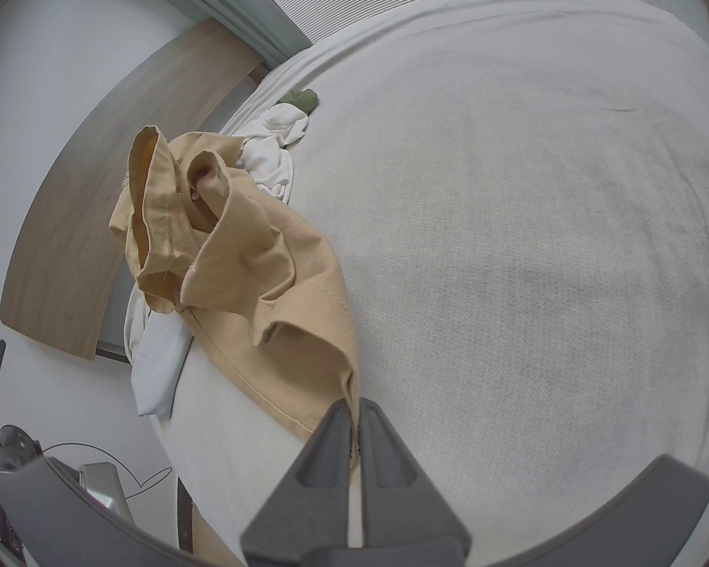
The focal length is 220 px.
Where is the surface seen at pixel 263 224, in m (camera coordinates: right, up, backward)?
(-0.051, 0.033, -0.118)

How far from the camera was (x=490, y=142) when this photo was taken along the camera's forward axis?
0.420 feet

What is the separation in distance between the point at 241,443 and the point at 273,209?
18.2 cm

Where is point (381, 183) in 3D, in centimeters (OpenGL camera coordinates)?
(2.2, 7.9, -16.8)

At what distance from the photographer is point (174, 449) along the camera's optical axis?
0.204 metres

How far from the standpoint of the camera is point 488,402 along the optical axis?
0.285ft

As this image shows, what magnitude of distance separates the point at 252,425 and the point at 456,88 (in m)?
0.347

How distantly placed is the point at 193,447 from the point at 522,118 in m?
0.438

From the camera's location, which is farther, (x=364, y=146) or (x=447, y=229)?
(x=364, y=146)

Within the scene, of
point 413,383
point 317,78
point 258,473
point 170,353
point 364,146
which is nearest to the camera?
point 413,383

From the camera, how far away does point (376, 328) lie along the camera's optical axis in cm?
13.0

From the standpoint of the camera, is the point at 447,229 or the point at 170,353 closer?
the point at 447,229

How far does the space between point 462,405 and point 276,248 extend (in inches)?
5.11

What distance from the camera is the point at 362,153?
0.194m

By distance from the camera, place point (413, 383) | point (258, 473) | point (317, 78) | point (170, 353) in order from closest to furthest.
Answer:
point (413, 383)
point (258, 473)
point (170, 353)
point (317, 78)

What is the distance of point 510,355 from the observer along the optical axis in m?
0.089

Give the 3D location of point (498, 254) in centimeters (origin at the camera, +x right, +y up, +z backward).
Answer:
(7.7, 1.6, -10.7)

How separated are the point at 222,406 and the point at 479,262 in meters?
0.236

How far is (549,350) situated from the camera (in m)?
0.080

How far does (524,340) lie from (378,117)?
0.780ft

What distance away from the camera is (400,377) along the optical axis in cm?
11.2

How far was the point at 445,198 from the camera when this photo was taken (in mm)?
135

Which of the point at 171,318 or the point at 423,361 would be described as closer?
the point at 423,361
